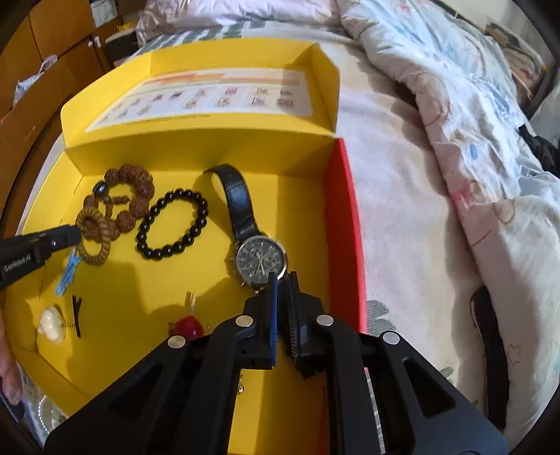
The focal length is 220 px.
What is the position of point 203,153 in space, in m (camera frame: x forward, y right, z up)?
(0.186, -0.067, 0.066)

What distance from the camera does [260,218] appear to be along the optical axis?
180 mm

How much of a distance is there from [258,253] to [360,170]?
0.140m

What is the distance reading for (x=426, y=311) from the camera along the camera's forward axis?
0.501ft

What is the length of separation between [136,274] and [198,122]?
14.1cm

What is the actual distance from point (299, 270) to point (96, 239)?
195 millimetres

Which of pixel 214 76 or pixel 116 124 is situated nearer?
pixel 116 124

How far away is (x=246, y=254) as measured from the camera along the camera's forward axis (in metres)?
0.155

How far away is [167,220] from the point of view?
0.175 metres

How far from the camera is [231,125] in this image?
0.165 m

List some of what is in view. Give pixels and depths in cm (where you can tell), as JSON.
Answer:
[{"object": "quilt", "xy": [472, 122]}, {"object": "black wristwatch", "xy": [261, 259], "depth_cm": 15.3}, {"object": "red box wall", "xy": [341, 228], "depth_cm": 14.2}, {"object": "black bead bracelet", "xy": [171, 224]}]

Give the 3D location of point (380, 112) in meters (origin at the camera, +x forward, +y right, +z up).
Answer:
(0.250, 0.145, 0.157)

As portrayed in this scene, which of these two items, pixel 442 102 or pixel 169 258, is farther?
pixel 442 102

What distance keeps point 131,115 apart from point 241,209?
0.184m

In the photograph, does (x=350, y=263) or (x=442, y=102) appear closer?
(x=350, y=263)

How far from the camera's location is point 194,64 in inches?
11.71

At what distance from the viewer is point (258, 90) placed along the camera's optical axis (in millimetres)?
213

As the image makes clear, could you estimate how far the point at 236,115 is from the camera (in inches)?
6.85
